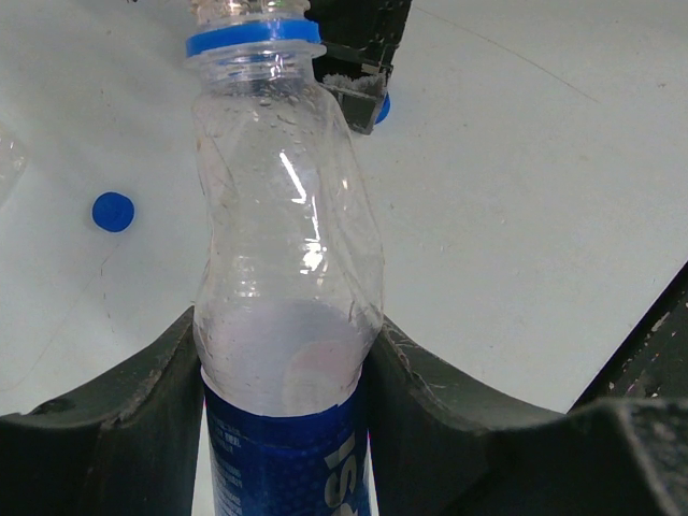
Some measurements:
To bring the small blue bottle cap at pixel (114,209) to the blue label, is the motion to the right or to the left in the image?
Right
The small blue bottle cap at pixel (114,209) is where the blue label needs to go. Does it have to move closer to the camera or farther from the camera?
Farther
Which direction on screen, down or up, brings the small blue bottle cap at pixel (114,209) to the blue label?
Down
